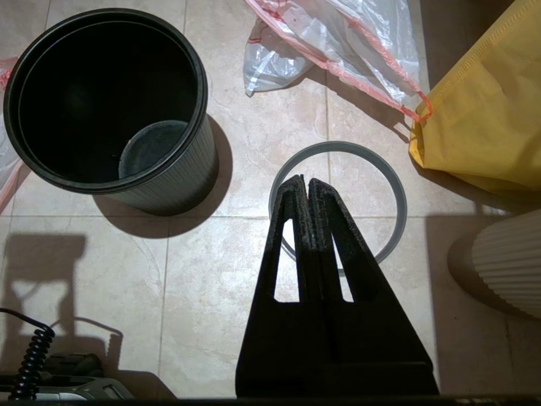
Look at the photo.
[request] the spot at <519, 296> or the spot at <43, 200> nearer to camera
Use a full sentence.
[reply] Comparing how far the spot at <519, 296> and the spot at <43, 200> are from the camera, the nearer is the spot at <519, 296>.
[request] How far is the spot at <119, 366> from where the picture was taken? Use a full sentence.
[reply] In this image, the depth of the spot at <119, 366> is roughly 63.2 centimetres.
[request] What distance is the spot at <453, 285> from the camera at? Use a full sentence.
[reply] The depth of the spot at <453, 285> is 65.5 centimetres.
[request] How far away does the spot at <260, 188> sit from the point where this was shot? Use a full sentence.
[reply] The z-distance from the camera to the spot at <260, 188> is 70.3 centimetres.
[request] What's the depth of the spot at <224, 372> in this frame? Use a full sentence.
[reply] From where the picture was taken, the spot at <224, 372> is about 62.5 centimetres away.
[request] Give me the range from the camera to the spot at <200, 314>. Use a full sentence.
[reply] The depth of the spot at <200, 314> is 64.9 centimetres.
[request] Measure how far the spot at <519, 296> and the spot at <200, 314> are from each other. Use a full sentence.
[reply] distance from the spot at <519, 296> to the spot at <200, 314> is roughly 50.3 centimetres
